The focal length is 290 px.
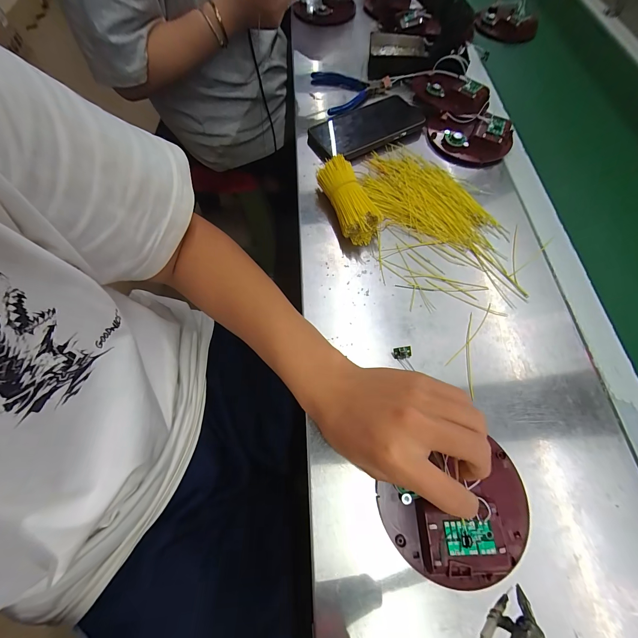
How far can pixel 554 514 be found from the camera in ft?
0.794

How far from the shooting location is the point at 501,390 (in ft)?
0.933

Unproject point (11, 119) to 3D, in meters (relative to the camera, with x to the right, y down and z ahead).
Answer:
(-0.166, -0.108, 0.155)

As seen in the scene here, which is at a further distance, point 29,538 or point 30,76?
point 29,538

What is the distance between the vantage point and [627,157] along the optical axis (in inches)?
23.30

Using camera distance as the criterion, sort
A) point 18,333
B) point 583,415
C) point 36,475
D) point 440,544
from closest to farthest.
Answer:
point 18,333 → point 36,475 → point 440,544 → point 583,415

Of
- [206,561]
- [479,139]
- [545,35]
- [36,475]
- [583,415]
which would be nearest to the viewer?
[36,475]

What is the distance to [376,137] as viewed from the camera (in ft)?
1.330

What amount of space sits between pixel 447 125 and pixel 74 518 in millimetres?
618

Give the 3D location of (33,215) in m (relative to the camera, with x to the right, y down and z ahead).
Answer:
(-0.166, -0.060, 0.167)

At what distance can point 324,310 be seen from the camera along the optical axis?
31.7 centimetres

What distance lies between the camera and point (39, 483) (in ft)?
0.645

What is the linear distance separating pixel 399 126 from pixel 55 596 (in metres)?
0.677

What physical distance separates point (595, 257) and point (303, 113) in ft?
2.637

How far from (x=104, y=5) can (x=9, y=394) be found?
555 millimetres

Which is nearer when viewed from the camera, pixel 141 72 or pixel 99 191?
pixel 99 191

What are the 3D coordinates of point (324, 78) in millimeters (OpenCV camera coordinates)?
(9, -403, 481)

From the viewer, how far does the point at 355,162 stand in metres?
0.403

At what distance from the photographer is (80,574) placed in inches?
11.22

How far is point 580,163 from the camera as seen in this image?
62.5 cm

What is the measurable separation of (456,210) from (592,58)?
0.500m

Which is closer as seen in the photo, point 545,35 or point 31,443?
point 31,443

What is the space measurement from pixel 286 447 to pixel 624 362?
398 millimetres
